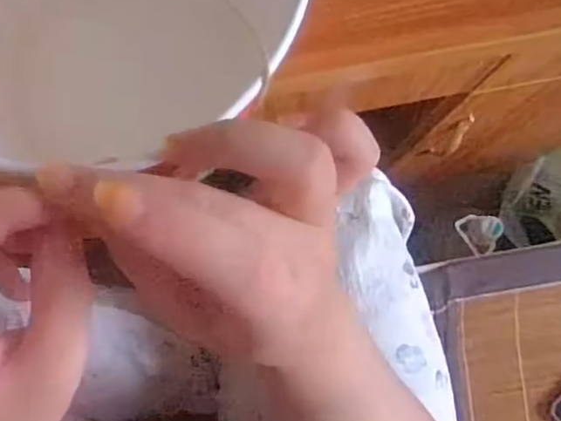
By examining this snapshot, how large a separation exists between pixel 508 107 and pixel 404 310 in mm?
567

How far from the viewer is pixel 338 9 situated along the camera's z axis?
346mm

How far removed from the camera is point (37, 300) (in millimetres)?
189

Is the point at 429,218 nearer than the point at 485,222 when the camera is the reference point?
No

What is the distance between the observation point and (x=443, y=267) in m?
0.651

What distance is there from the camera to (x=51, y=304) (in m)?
0.192

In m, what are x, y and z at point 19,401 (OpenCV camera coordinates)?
(-0.091, 0.067, 0.193)

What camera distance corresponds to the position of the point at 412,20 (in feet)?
1.130

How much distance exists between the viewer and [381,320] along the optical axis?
0.463 m

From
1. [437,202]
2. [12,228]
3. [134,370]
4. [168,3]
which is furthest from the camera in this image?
[437,202]

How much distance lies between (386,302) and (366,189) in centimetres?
9.3

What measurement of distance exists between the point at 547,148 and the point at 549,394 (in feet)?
1.368

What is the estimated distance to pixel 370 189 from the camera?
48.1 cm

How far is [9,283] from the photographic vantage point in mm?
183

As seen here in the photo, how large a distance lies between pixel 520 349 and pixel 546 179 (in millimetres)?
399

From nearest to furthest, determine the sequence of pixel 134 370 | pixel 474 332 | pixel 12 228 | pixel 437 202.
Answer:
pixel 12 228
pixel 134 370
pixel 474 332
pixel 437 202

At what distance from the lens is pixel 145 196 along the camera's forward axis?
15.0 cm

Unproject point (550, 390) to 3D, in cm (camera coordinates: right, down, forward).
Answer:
(29.8, 20.2, 65.2)

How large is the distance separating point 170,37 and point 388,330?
0.921 feet

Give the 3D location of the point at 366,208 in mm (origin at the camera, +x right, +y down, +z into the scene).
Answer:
(68, 1, 477)

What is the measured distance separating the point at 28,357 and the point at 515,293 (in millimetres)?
586

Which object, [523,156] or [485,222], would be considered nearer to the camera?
[485,222]

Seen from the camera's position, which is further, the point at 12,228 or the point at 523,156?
the point at 523,156
